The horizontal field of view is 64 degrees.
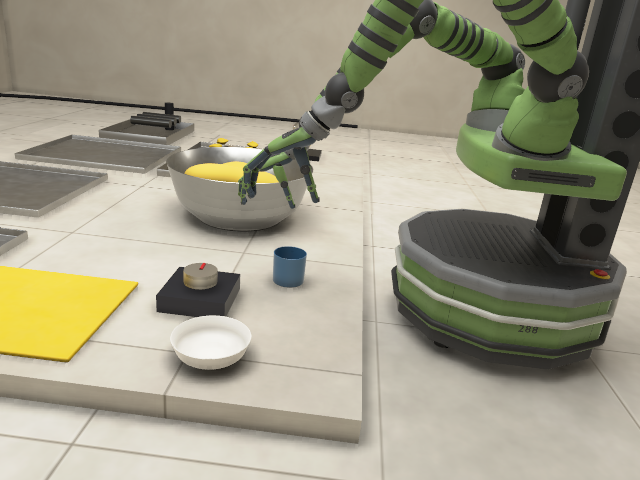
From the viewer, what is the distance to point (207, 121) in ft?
14.31

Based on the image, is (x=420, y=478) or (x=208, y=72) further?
(x=208, y=72)

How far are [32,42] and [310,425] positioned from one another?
501.9 centimetres

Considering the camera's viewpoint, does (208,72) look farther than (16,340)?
Yes

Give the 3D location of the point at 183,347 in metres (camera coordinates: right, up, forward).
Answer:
(-0.314, -0.248, 1.186)

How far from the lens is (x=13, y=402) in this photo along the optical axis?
107.6 centimetres

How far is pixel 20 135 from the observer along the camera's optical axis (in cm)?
327.3

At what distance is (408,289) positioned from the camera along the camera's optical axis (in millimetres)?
1458

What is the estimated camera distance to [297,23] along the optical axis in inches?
176.72

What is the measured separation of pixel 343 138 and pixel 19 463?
3587 mm

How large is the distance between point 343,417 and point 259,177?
3.658 feet

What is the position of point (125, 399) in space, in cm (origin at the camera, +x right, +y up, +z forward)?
(-40.2, -33.0, 106.4)

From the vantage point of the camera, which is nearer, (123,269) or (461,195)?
(123,269)

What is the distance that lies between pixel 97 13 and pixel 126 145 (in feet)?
7.60

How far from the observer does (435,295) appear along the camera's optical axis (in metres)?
1.33

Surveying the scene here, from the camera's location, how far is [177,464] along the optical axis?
0.97 metres

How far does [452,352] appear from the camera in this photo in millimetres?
1408

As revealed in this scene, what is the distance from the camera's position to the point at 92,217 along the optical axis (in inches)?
75.67

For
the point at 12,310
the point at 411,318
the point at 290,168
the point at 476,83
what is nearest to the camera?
the point at 12,310

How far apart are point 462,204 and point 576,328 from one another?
5.013 ft

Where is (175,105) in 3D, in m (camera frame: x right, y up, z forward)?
(-1.356, 1.262, 4.832)

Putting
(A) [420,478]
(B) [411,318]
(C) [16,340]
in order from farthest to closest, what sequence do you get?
(B) [411,318] > (C) [16,340] > (A) [420,478]

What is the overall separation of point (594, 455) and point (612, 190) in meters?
0.58
